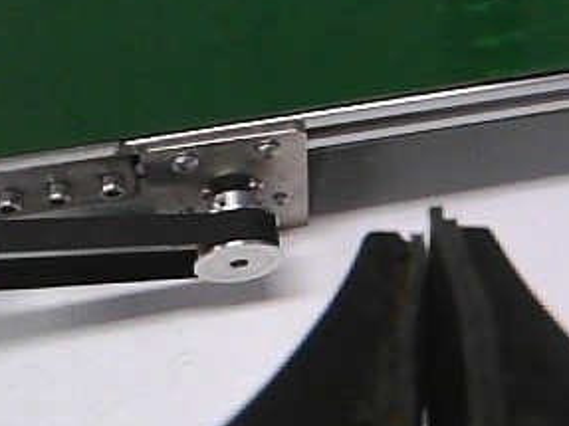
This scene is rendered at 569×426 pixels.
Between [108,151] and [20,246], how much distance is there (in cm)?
3.5

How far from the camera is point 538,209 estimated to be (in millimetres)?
351

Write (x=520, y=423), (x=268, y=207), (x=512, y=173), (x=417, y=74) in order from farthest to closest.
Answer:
(x=512, y=173) → (x=268, y=207) → (x=417, y=74) → (x=520, y=423)

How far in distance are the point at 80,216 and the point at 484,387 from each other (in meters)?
0.23

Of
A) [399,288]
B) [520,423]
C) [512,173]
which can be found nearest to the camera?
[520,423]

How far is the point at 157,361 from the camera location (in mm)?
338

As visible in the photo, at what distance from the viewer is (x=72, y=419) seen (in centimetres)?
33.3

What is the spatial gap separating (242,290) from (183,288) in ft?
0.07

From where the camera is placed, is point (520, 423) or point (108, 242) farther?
point (108, 242)

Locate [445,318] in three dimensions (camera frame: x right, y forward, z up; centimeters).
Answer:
(1.7, 10.7, -1.1)

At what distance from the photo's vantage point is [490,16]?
0.30 m

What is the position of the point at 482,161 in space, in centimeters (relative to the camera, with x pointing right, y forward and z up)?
(7.3, 35.8, 1.8)

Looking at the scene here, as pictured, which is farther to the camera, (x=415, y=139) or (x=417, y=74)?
(x=415, y=139)

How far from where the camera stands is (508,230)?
348 mm

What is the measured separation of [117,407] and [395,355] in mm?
255

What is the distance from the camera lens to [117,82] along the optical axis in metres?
0.30

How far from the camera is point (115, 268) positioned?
12.34 inches

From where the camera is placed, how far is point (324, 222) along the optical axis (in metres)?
0.35

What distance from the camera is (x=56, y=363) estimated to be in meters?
0.34

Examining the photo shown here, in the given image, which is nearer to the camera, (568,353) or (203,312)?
(568,353)

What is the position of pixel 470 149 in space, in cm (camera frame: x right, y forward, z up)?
(6.9, 36.0, 2.3)

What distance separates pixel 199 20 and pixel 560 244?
0.15m

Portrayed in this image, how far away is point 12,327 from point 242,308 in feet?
0.24
